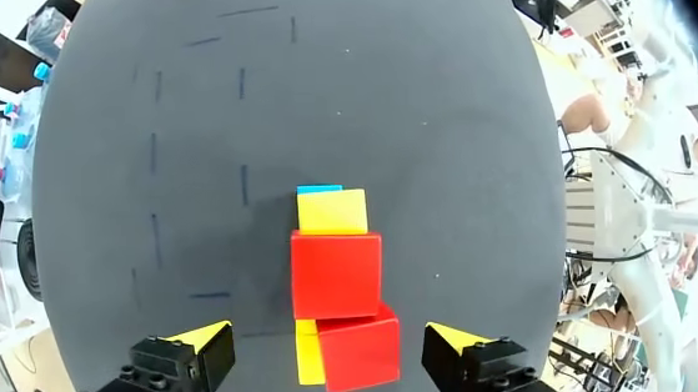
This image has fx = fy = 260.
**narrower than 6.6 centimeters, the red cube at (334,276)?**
yes

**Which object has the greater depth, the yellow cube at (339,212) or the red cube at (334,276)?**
the yellow cube

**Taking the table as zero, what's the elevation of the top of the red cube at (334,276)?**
11.8 centimeters

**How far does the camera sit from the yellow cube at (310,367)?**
11.9 centimeters

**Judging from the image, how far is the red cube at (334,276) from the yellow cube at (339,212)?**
3.7 centimeters

